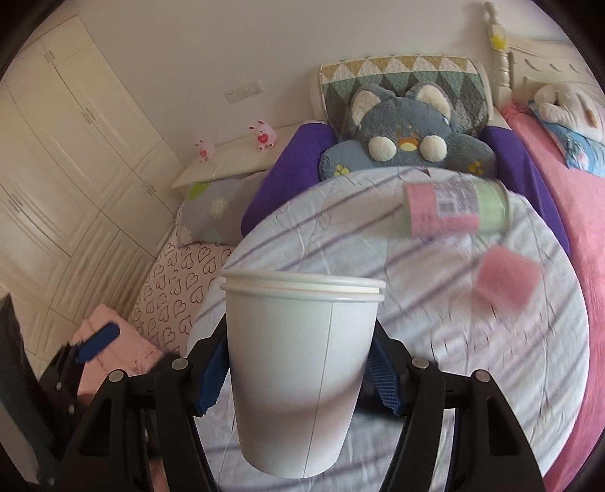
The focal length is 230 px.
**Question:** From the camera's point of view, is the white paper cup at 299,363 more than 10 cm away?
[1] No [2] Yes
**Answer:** 1

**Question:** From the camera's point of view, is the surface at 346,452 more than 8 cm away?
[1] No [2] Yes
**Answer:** 2

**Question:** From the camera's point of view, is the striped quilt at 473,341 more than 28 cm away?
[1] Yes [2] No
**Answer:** 2

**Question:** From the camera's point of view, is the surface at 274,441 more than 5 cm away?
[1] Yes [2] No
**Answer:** 1

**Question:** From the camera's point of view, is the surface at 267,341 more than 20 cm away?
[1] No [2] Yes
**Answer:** 1

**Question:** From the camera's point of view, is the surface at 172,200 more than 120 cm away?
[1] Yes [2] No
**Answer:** 1

